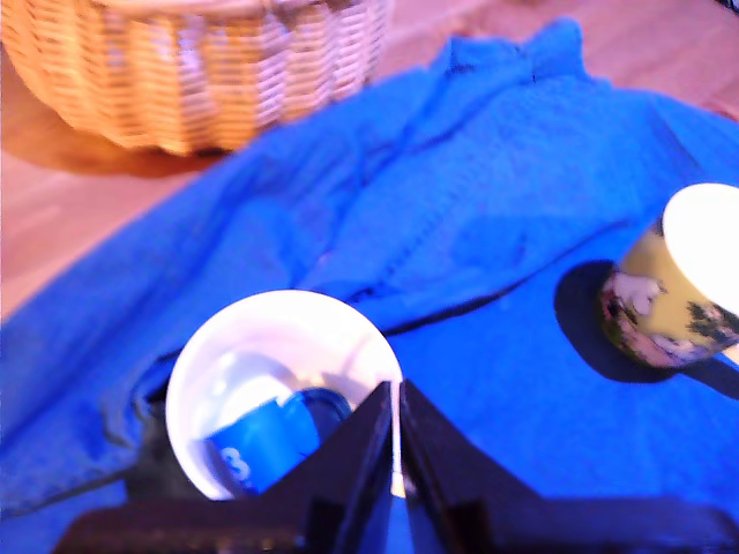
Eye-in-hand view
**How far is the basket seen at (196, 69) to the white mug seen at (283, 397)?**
164 mm.

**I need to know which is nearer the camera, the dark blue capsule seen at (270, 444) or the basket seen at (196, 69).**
The dark blue capsule.

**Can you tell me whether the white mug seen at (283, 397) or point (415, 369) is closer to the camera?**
The white mug seen at (283, 397).

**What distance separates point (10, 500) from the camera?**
198 mm.

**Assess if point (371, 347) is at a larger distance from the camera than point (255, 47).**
No.

